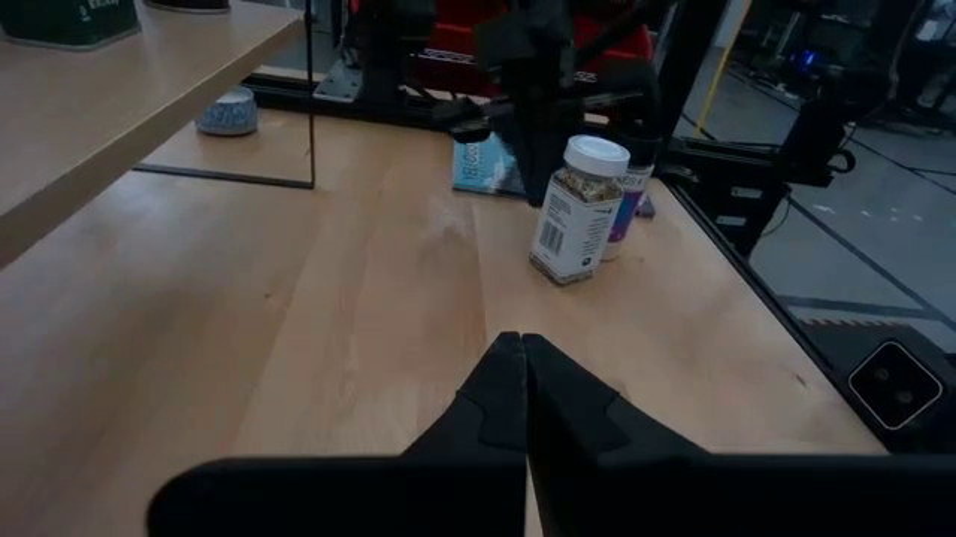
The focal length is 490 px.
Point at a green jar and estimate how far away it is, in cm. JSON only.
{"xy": [78, 24], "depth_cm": 20.7}
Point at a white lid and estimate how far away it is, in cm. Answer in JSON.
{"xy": [595, 155], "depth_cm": 32.9}
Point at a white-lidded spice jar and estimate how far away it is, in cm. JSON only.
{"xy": [583, 199], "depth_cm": 34.2}
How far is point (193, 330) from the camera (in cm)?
28.2
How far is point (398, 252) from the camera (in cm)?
38.2
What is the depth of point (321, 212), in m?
0.412
